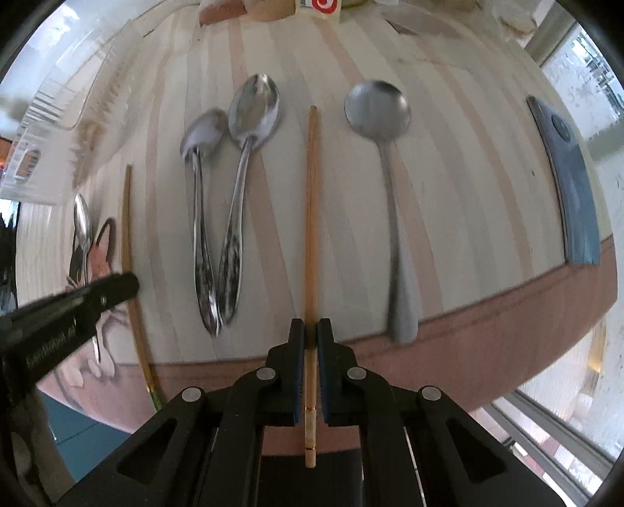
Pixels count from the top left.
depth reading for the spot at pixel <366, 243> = 0.125 m.
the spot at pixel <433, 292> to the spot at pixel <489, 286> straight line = 0.040 m.
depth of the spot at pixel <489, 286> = 0.116 m.
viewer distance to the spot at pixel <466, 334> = 0.116 m.
